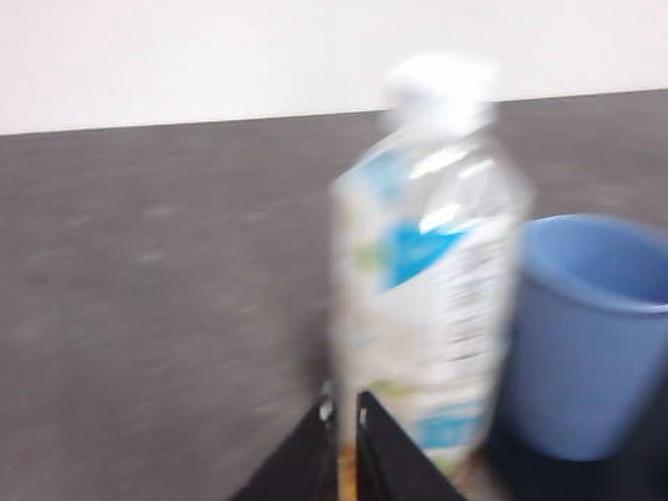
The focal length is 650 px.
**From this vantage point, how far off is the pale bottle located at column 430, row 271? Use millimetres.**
222 mm.

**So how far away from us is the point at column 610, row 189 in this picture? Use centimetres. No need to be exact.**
64 cm.

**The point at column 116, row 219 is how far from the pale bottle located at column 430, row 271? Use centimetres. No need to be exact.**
38 cm.

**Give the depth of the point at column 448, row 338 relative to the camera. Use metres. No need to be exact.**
0.24 m.

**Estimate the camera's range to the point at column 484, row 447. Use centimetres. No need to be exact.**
34 cm.

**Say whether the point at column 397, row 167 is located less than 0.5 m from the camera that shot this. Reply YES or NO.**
YES.

